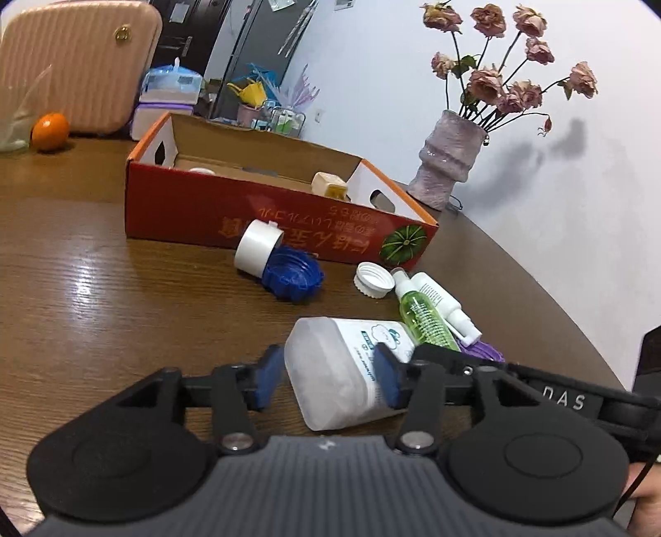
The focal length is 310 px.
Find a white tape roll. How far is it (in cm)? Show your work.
Location: (258, 248)
Edges: (241, 237), (271, 253)
Size in the image = sqrt((271 - 241)^2 + (253 - 237)^2) = 34 px
Actual size ≈ 2.7 cm
Distance from the camera = focal length * actual size / size in the image = 310 * 2.7 / 34 = 24.6 cm
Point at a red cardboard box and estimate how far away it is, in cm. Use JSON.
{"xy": [248, 219], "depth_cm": 25.5}
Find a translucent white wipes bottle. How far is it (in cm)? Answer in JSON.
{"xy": [346, 368], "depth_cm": 14.2}
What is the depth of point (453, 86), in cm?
88.1
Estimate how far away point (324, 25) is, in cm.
185.0
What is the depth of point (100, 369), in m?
0.134
